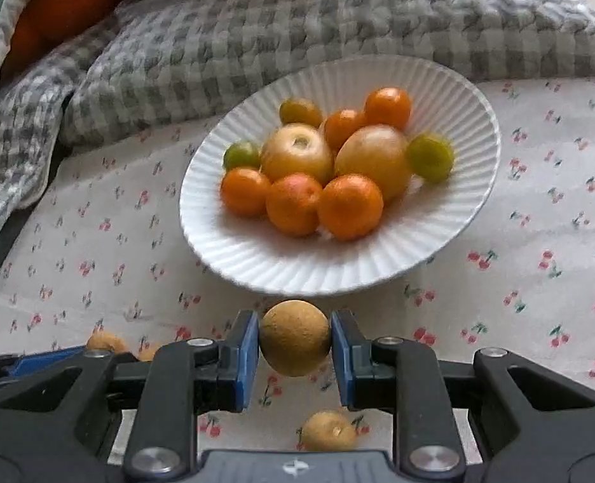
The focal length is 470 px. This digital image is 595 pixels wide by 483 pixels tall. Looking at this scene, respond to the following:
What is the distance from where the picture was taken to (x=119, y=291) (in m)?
0.344

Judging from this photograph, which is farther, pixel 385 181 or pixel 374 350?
pixel 385 181

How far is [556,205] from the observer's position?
0.275 metres

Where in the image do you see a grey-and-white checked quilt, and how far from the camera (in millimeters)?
(298, 23), 393 millimeters

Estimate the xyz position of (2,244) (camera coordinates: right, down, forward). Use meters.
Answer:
(-0.306, 0.008, 0.423)

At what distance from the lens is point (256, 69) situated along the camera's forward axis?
40.5 cm

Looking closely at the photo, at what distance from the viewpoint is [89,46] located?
22.10 inches

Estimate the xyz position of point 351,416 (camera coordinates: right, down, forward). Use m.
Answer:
(0.028, 0.092, 0.235)

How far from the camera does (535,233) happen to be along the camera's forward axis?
269 millimetres

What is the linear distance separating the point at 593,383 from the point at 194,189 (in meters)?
0.280

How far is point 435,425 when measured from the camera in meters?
0.067

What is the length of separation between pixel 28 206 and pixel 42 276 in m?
0.122

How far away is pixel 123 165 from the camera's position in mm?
448

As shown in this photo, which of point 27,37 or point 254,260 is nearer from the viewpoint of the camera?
point 254,260

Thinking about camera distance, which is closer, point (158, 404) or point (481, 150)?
point (158, 404)

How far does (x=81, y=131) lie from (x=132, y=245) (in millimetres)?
188

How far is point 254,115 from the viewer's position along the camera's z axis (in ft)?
1.189

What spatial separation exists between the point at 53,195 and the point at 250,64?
0.252 metres
